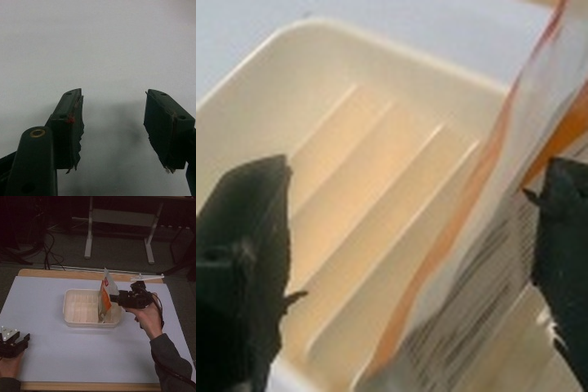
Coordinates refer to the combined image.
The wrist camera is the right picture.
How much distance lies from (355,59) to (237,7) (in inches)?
8.54

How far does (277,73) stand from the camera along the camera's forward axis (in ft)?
1.054

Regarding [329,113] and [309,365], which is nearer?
[309,365]

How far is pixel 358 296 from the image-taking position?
0.261 meters

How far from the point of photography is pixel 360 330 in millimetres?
263

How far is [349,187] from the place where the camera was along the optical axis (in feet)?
0.981

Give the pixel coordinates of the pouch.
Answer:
(518, 182)

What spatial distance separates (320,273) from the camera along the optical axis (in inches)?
10.67

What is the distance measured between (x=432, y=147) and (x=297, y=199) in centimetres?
7.0

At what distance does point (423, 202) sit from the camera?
0.955ft

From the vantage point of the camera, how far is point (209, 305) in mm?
73

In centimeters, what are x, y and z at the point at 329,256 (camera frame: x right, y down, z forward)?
(-2.8, 2.6, 27.2)

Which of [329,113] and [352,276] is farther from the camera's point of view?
[329,113]

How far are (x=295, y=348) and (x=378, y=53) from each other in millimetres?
146

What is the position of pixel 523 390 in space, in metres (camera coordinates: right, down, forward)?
(0.056, 0.084, 0.275)

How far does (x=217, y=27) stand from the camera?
0.481 meters
